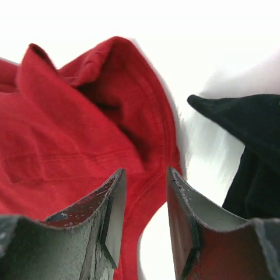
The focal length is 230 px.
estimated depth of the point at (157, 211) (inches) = 8.3
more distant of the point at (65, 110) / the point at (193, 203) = point at (65, 110)
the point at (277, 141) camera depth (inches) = 4.9
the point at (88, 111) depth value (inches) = 6.5
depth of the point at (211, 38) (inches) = 6.4
